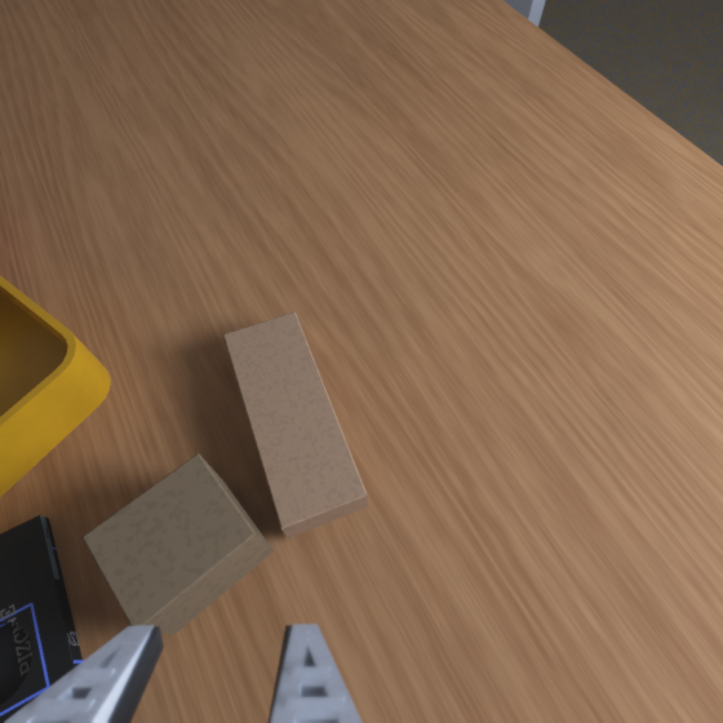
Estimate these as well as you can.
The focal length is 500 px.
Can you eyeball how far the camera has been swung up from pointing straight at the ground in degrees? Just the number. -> 29
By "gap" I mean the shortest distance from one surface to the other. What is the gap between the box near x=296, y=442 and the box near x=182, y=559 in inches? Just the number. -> 0.4
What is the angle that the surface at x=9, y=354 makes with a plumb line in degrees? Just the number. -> 90
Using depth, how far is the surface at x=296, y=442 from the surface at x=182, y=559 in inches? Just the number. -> 3.4
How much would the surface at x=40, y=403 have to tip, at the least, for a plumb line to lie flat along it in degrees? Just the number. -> 0
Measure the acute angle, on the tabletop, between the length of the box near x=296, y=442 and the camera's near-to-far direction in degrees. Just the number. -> 20
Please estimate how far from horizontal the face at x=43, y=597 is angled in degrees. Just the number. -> 0
